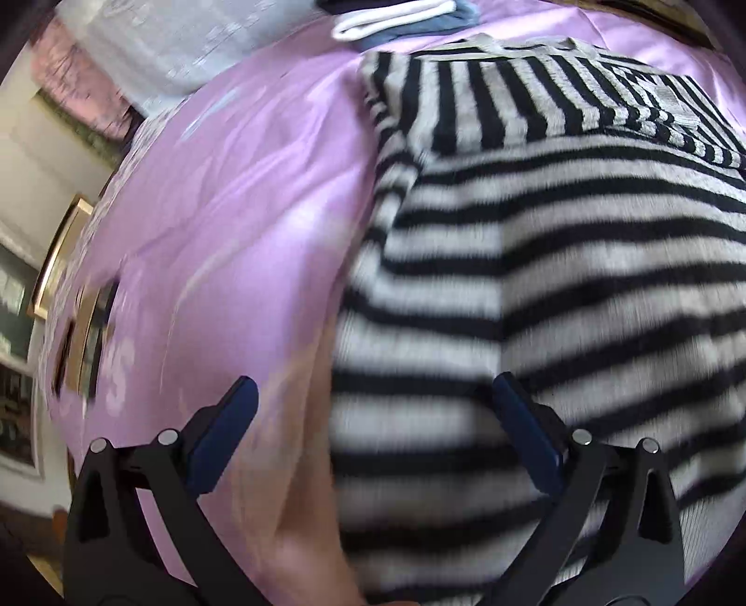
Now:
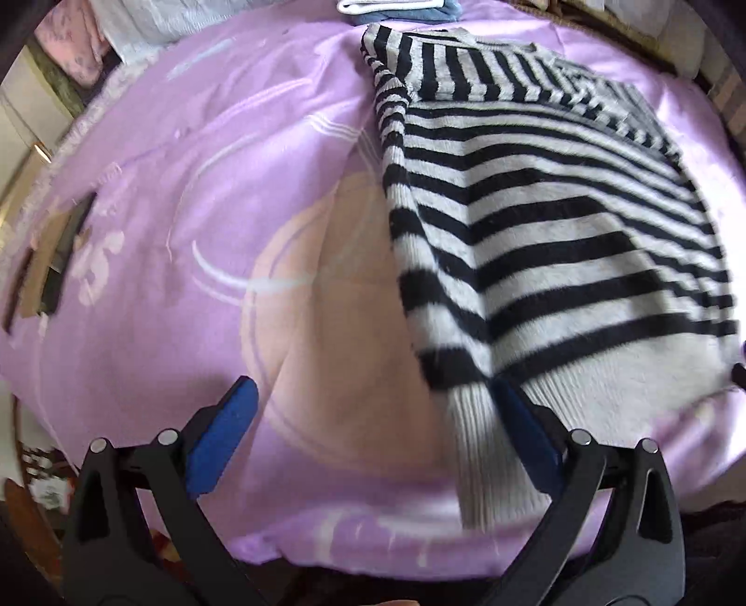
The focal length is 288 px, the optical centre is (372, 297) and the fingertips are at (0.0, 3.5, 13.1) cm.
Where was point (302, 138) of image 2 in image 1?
[285, 245]
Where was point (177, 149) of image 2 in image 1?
[173, 246]
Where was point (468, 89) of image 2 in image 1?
[501, 131]
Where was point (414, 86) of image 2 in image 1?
[423, 142]
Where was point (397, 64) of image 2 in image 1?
[401, 106]
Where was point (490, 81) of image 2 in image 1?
[530, 110]
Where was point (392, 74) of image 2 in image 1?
[394, 126]
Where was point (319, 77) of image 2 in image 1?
[313, 137]
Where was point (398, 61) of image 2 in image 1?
[402, 102]
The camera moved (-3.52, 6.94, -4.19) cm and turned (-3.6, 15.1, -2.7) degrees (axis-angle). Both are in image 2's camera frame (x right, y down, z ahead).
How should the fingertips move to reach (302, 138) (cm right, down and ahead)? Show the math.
Match in image 1: (285, 245)
Lens distortion: large, but it has little effect on this depth
Corrected for the turn = (285, 245) rotated by (3.6, -15.1, 2.7) degrees = (194, 211)
Parallax in x = 194 - 302 = -108 px
Pixels from centre = 194 - 372 = -178 px
Depth = (focal length * move right - pixels from centre * move ahead) / parallax = (288 * (-3.52) - (-178) * (-4.19)) / (-108) = (-1013.76 - 745.82) / (-108) = -1759.58 / (-108) = 16.3 cm
Right of the camera ~ -4.6 cm
Down from the camera ~ -10.3 cm
Offset = (right, down, depth) - fingertips = (-4.6, -10.3, 16.3) - (0.0, 3.5, 13.1) = (-4.6, -13.8, 3.2) cm
Is that point where the fingertips would close? no
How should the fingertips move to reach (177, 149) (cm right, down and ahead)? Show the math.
Match in image 1: (173, 246)
Lens distortion: too large to triangulate
Depth by eye ~ 18.5 cm
Right of the camera ~ -17.3 cm
Down from the camera ~ -13.1 cm
Offset = (right, down, depth) - fingertips = (-17.3, -13.1, 18.5) - (0.0, 3.5, 13.1) = (-17.3, -16.6, 5.4) cm
Is that point where the fingertips would close? no
